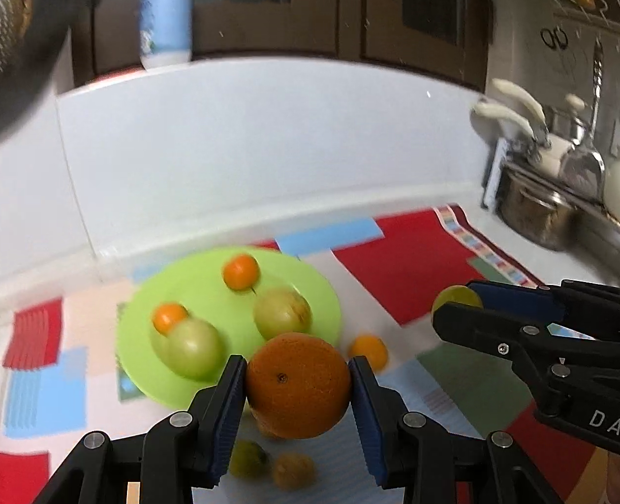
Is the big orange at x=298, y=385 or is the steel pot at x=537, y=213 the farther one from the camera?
The steel pot.
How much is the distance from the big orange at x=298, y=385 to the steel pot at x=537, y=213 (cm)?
58.8 cm.
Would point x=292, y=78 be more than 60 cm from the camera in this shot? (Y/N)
N.
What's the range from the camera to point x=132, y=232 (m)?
0.326 m.
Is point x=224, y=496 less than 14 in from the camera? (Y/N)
Y.
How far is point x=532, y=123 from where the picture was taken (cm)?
45.1 cm.
